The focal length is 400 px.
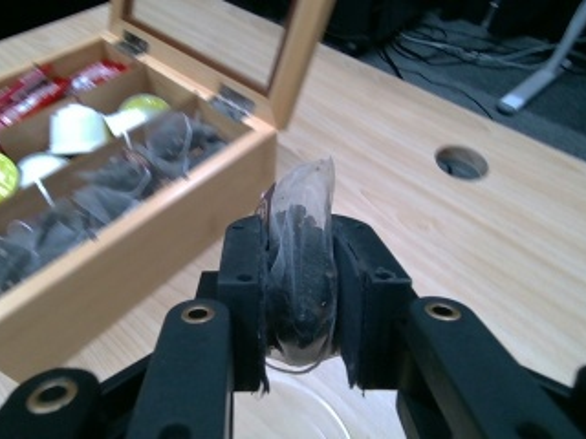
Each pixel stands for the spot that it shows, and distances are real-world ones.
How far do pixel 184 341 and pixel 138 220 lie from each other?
19.0 centimetres

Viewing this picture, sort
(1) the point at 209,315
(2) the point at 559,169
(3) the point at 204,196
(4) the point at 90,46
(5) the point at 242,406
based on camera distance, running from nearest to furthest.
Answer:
(1) the point at 209,315 < (5) the point at 242,406 < (3) the point at 204,196 < (4) the point at 90,46 < (2) the point at 559,169

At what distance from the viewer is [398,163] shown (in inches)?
15.42

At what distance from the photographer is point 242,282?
2.91 inches

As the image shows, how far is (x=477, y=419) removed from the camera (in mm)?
49

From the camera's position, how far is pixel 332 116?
43.4cm

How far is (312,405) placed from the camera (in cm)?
24.6

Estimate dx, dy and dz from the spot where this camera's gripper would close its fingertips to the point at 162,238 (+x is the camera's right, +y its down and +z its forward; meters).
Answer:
(-0.086, 0.006, 0.144)

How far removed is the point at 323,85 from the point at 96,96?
25.5cm

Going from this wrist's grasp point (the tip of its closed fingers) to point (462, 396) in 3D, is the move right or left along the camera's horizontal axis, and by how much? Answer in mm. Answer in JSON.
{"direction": "right", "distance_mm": 22}

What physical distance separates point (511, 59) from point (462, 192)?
5.887 feet

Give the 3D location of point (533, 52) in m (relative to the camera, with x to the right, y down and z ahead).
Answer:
(1.061, -0.743, 1.843)

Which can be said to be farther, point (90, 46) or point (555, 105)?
point (555, 105)

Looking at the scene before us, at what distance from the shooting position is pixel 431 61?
1.788 m

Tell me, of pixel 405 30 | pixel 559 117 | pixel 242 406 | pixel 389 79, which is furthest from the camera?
pixel 405 30

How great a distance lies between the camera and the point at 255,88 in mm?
302

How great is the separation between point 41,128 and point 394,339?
32.4cm

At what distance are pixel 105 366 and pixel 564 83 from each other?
204.4 cm

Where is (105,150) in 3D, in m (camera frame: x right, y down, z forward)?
(-0.134, -0.049, 0.274)

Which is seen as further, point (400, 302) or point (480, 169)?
point (480, 169)

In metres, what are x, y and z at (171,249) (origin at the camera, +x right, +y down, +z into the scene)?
(-0.085, 0.021, 0.273)

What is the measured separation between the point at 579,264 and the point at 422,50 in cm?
174.9

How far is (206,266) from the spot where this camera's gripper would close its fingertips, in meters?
0.204

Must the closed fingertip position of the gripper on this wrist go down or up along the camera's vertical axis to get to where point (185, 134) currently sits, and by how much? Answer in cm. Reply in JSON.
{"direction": "up", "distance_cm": 7.1}

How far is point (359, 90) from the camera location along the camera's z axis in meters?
0.467

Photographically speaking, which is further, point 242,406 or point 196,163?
point 196,163

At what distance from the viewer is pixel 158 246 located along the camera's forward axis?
0.852ft
